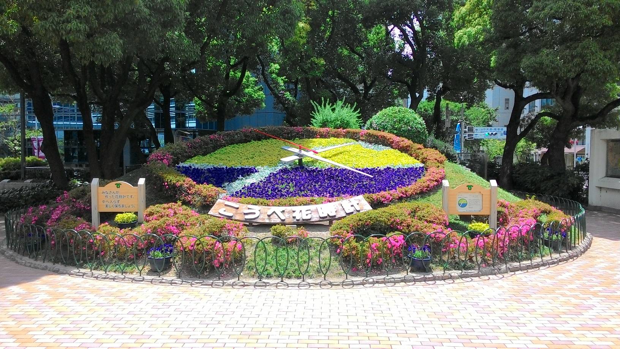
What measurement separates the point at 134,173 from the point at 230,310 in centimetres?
809

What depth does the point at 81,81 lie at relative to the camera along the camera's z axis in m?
13.8

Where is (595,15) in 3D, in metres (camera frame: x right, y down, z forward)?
(7.87, -4.39, 11.52)

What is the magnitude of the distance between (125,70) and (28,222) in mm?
6705

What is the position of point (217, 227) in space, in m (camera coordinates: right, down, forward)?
(-1.51, 0.86, 6.81)

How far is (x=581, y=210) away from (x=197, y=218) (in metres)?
8.28

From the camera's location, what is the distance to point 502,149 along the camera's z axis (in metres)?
38.0

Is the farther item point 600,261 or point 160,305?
point 600,261

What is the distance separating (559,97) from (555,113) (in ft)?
18.4

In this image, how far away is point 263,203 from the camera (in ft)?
27.8

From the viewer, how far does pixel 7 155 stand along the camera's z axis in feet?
136

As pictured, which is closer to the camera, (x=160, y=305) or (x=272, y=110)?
(x=160, y=305)

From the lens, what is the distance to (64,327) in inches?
181

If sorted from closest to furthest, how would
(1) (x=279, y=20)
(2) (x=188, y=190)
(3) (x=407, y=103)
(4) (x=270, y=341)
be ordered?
(4) (x=270, y=341) → (2) (x=188, y=190) → (1) (x=279, y=20) → (3) (x=407, y=103)

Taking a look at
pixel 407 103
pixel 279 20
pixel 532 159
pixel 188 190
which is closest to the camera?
pixel 188 190

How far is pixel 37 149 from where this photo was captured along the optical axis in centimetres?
3039

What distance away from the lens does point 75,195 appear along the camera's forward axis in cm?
960

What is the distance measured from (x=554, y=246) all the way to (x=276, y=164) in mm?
6490

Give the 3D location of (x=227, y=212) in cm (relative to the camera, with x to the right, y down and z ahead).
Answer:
(-162, 74, 822)

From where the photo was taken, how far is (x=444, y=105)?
41.5 m

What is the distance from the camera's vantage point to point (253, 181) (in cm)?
992

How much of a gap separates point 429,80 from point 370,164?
12.2 meters
